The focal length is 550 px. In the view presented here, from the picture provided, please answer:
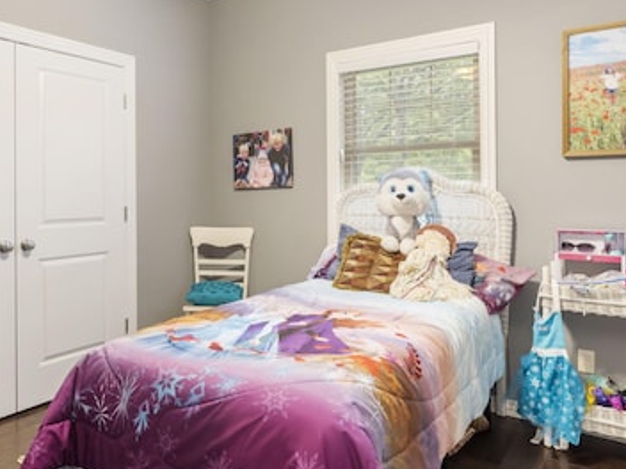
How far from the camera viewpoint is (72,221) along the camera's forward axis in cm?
322

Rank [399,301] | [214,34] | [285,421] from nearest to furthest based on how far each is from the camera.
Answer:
1. [285,421]
2. [399,301]
3. [214,34]

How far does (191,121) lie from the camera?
13.4 ft

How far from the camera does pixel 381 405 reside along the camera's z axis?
1.63 metres

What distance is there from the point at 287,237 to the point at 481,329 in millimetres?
1720

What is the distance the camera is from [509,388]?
10.7 feet

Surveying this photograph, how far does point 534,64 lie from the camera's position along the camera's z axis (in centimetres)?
309

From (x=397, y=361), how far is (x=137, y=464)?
0.86 metres

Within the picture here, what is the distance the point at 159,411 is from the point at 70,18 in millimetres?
2572

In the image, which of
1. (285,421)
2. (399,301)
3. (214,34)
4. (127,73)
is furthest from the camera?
(214,34)

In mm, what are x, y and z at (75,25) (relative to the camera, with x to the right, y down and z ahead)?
(-1443, -1271, 3156)

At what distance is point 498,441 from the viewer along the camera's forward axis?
2877 mm

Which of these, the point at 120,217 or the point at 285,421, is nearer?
the point at 285,421

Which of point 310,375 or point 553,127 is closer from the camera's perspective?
point 310,375

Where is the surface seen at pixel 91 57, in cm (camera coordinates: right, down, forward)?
(-138, -110, 325)

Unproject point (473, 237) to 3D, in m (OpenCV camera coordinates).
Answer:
(0.88, 0.01, 3.24)

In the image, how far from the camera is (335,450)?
1.38 metres

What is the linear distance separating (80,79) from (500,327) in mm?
2749

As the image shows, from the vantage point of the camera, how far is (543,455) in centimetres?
274

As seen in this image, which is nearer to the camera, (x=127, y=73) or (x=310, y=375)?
(x=310, y=375)

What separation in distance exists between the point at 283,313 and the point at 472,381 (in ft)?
2.69

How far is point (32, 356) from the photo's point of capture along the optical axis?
3046 millimetres

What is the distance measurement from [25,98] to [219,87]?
1622mm
